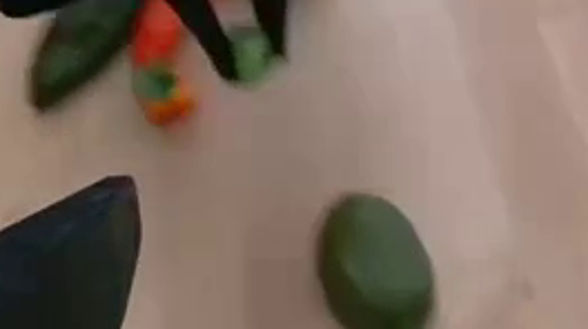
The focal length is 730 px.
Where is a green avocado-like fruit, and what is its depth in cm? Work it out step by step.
Pixel: (375, 263)
Edge pixels: (319, 268), (430, 268)
Span in the image = 430 - 319 = 111 px
Actual span: about 5.1 cm
Distance from the camera = focal length * actual span / span in the image = 730 * 5.1 / 111 = 33.5 cm
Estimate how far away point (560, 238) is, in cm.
36.3
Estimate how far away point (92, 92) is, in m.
0.464
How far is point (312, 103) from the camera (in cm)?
43.2
